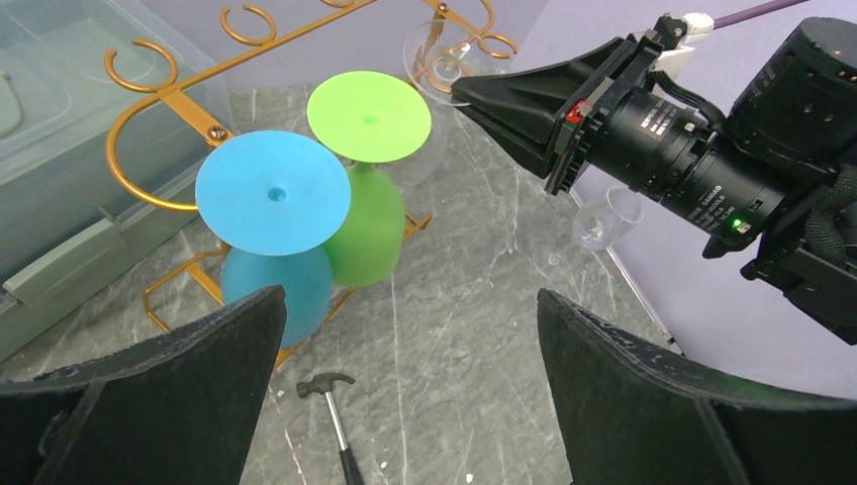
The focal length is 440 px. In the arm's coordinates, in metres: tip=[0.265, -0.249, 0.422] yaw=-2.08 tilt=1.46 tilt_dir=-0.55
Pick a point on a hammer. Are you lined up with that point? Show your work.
Hammer: pixel (319, 386)
Spot straight below the gripper: (285, 447)
Error right in the picture ≈ 0.025 m
Error up in the picture ≈ 0.064 m
Picture right, in the arm's axes = (cos(yaw), sin(yaw)) = (cos(-2.08), sin(-2.08)) = (-0.487, -0.873)
Picture up, in the arm's axes = (-sin(yaw), cos(yaw)) = (0.873, -0.487)
Move = error right · picture right + error up · picture up = 0.025 · (-0.487, -0.873) + 0.064 · (0.873, -0.487) = (0.044, -0.053) m
Target = tip + move = (0.265, -0.249) + (0.044, -0.053) = (0.309, -0.302) m
Distance to move = √(0.044² + (-0.053)²) = 0.069 m
Lined up (within 0.02 m)? 0.069 ≥ 0.02, so no
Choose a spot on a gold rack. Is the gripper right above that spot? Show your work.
Gold rack: pixel (165, 93)
Spot straight below the gripper: (285, 447)
Error right in the picture ≈ -0.122 m
Error up in the picture ≈ 0.131 m
Picture right, in the arm's axes = (cos(yaw), sin(yaw)) = (cos(-2.08), sin(-2.08)) = (-0.487, -0.873)
Picture up, in the arm's axes = (-sin(yaw), cos(yaw)) = (0.873, -0.487)
Move = error right · picture right + error up · picture up = -0.122 · (-0.487, -0.873) + 0.131 · (0.873, -0.487) = (0.174, 0.043) m
Target = tip + move = (0.265, -0.249) + (0.174, 0.043) = (0.439, -0.206) m
Distance to move = √(0.174² + 0.043²) = 0.179 m
Lined up (within 0.02 m)? 0.179 ≥ 0.02, so no
